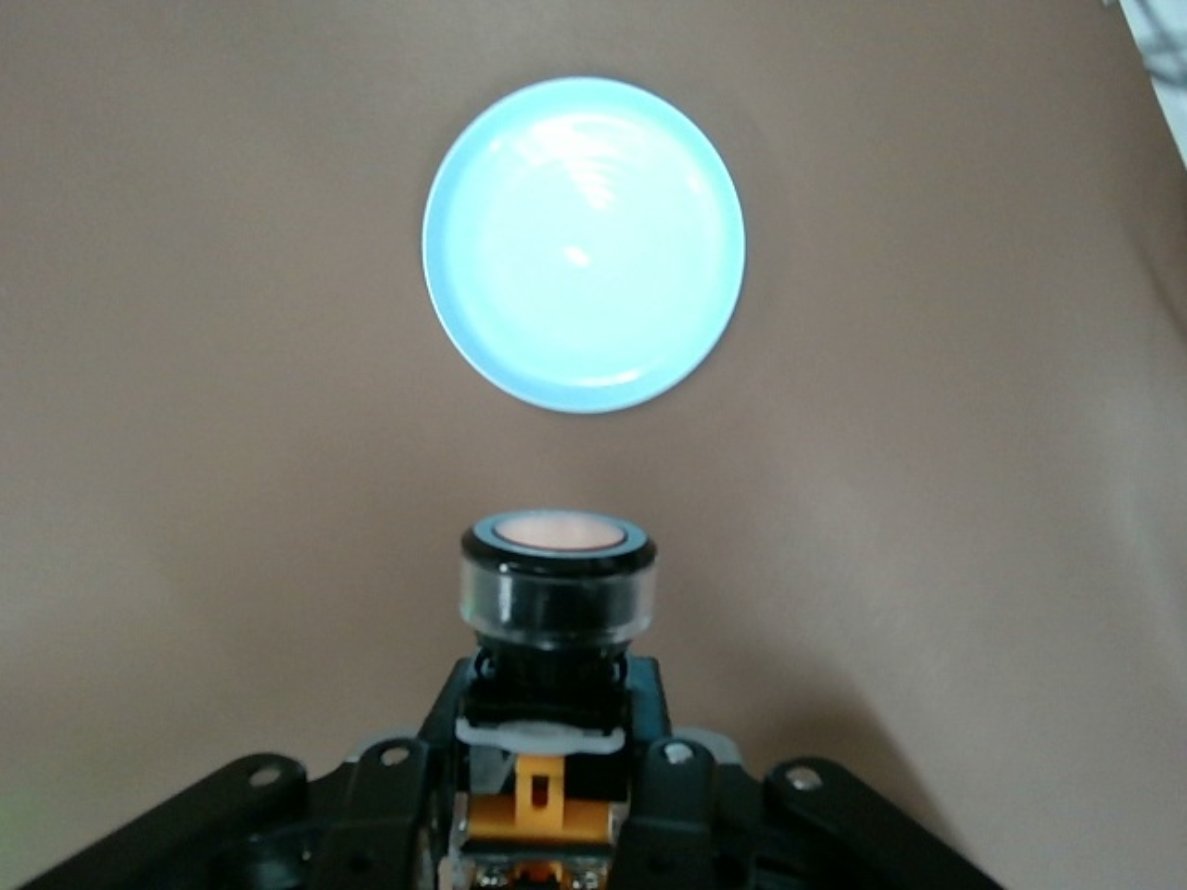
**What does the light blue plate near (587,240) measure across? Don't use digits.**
Nineteen centimetres.

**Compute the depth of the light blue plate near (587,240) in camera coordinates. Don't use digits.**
Forty-three centimetres.

